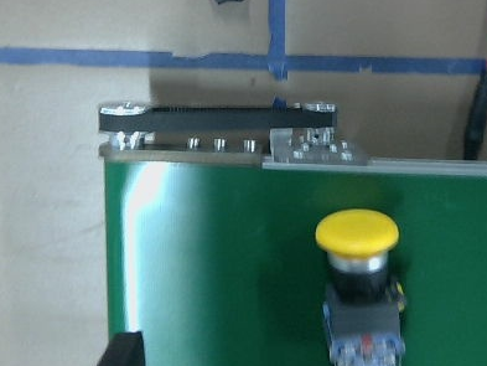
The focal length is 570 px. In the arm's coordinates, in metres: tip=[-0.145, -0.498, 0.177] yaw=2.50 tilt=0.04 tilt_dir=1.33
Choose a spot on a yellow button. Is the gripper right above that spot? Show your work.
Yellow button: pixel (351, 232)
Going straight down, the gripper lands at: (294, 212)
Offset right in the picture ≈ 0.028 m
Offset up in the picture ≈ -0.007 m
Picture right, in the arm's axes = (cos(yaw), sin(yaw)) = (cos(2.50), sin(2.50)) = (-0.801, 0.598)
Picture up, in the arm's axes = (-sin(yaw), cos(yaw)) = (-0.598, -0.801)
Move = offset right × picture right + offset up × picture up = 0.028 × (-0.801, 0.598) + (-0.007) × (-0.598, -0.801) = (-0.018, 0.022) m
Target = tip + move = (-0.145, -0.498) + (-0.018, 0.022) = (-0.163, -0.476) m
Length of the move = √((-0.018)² + 0.022²) = 0.028 m
Lined up (within 0.02 m)? 0.028 ≥ 0.02, so no
